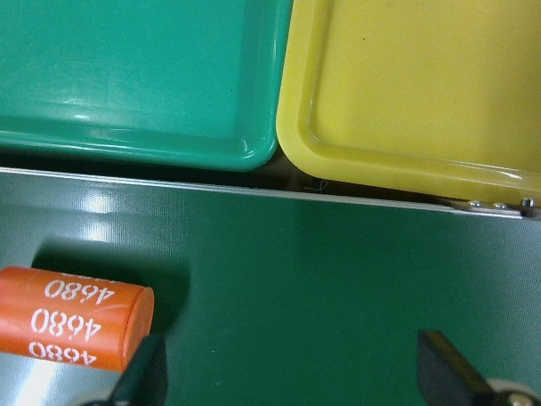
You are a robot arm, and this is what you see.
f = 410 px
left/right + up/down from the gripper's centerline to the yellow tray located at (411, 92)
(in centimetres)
9.6cm right / 11.3cm up
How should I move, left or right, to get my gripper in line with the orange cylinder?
Left
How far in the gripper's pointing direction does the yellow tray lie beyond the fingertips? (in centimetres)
14.5cm
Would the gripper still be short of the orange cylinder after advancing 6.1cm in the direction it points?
No
